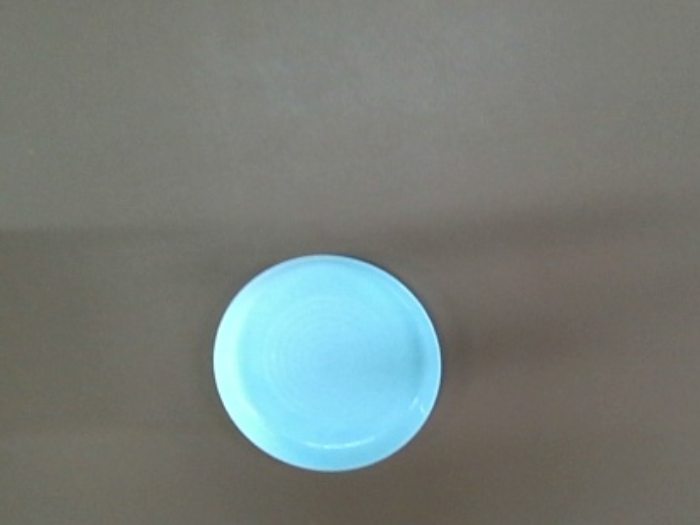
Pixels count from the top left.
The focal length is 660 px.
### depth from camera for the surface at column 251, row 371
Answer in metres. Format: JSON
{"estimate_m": 0.555}

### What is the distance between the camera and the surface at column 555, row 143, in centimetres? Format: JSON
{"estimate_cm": 50.0}

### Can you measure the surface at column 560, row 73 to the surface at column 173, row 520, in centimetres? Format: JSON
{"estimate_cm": 50.1}

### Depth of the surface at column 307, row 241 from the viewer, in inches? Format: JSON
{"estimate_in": 21.0}

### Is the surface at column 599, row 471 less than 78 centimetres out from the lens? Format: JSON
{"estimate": true}

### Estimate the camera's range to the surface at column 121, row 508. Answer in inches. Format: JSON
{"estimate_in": 23.3}

